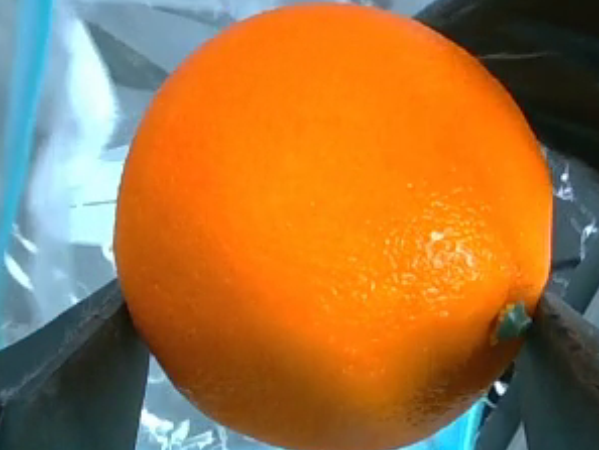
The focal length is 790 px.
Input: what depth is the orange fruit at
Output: 10.9cm
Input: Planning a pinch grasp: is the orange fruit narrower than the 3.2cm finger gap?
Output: no
